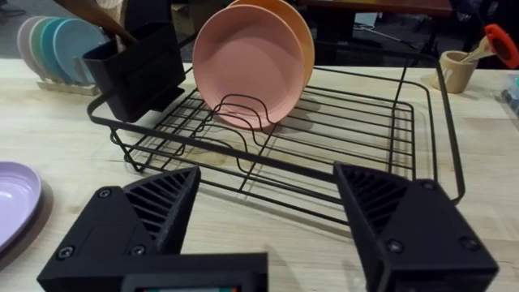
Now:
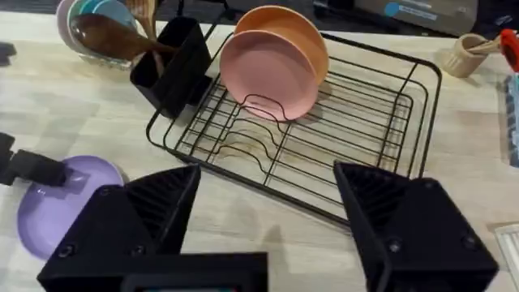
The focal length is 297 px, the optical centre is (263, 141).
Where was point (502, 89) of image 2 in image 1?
[502, 100]
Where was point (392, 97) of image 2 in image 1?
[388, 109]
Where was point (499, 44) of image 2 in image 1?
[486, 44]
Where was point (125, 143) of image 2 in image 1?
[62, 156]
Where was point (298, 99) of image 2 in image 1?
[282, 96]
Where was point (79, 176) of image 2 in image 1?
out of view
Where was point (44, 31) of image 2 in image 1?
[7, 69]
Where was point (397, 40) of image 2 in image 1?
[380, 69]
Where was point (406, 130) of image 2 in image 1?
[413, 133]
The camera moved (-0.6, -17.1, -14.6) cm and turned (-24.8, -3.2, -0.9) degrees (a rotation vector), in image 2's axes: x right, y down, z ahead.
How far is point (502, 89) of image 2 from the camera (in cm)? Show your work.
Match in image 1: (502, 100)
Lens distortion: small
Corrected for the turn = (502, 100) rotated by (24.8, 3.2, 0.9) degrees = (580, -51)
Parallax in y = -51 - 89 = -140 px
Pixels from centre = -51 - 141 = -192 px
Depth = (focal length * move down - pixels from centre * move ahead) / parallax = (297 * (-17.1) - (-192) * (-14.6)) / (-140) = (-5078.7 - 2803.2) / (-140) = -7881.9 / (-140) = 56.3 cm
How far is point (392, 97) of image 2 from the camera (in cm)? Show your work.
Match in image 1: (388, 109)
Lens distortion: small
Corrected for the turn = (388, 109) rotated by (24.8, 3.2, 0.9) degrees = (432, -38)
Parallax in y = -38 - 97 = -135 px
Pixels from centre = -38 - 141 = -179 px
Depth = (focal length * move down - pixels from centre * move ahead) / parallax = (297 * (-17.1) - (-179) * (-14.6)) / (-135) = (-5078.7 - 2613.4) / (-135) = -7692.1 / (-135) = 57.0 cm
